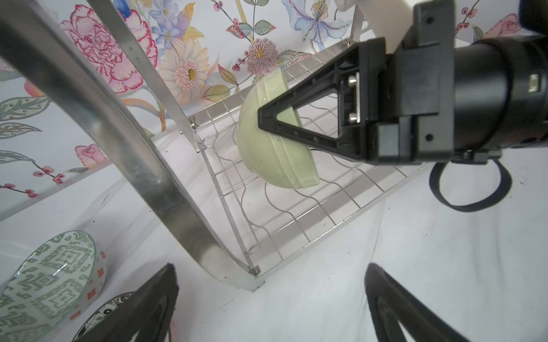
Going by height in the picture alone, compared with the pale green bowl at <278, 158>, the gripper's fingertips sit lower.
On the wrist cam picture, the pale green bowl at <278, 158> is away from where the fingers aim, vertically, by 1.9 cm up.
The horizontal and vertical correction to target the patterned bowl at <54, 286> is 30.6 cm left and 17.8 cm down.
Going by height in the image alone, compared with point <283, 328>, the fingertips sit higher.
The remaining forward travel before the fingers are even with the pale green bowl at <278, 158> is 8.8 cm.
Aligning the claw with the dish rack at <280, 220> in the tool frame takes 1.7 cm right and 11.2 cm down.
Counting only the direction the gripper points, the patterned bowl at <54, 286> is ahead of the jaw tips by 11.4 cm.
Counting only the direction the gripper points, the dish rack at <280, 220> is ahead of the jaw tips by 16.6 cm.
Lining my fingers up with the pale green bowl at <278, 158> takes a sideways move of 0.8 cm right.
